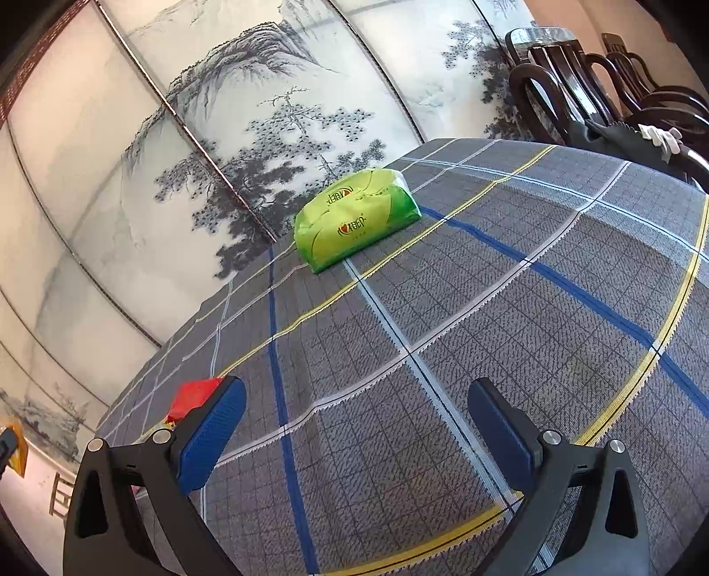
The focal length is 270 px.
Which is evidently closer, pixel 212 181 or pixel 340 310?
pixel 340 310

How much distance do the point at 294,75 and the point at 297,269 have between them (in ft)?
1.682

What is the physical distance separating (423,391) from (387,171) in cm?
23.2

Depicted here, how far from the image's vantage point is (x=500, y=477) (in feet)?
0.285

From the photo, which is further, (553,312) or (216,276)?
(216,276)

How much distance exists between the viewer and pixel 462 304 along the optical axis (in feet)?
0.552

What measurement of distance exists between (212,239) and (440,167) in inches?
20.89

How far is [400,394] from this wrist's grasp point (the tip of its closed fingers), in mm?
35

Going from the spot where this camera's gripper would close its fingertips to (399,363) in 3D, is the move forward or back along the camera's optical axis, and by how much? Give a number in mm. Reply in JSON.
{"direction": "forward", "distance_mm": 35}

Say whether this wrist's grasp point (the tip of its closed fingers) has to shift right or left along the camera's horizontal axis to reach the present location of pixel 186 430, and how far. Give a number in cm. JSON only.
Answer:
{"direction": "left", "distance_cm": 5.3}

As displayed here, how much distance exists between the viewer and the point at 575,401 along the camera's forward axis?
8.8cm

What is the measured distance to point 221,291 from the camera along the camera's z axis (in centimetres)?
50.0

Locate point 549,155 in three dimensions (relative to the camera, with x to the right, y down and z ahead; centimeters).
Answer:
(22.9, -17.1, 22.9)

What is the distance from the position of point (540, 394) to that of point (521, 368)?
1.8 cm

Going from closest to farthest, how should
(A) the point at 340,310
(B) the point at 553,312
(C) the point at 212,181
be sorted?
(B) the point at 553,312
(A) the point at 340,310
(C) the point at 212,181

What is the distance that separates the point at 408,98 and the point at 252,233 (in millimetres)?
562

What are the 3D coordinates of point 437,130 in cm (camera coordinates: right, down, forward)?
(23.9, -49.6, 66.0)

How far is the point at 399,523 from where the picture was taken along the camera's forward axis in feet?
0.306

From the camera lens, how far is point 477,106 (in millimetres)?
643

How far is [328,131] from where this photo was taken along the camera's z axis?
1.873ft

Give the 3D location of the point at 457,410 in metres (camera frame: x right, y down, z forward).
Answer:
(0.051, 0.056, 0.123)

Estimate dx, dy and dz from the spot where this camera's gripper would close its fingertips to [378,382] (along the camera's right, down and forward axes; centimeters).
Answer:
(1.3, 1.4, 3.5)

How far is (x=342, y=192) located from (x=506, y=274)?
20.3 cm

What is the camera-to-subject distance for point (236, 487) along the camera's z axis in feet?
0.498

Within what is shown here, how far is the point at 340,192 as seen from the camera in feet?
0.962

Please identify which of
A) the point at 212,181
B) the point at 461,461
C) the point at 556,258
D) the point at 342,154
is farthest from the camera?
the point at 342,154
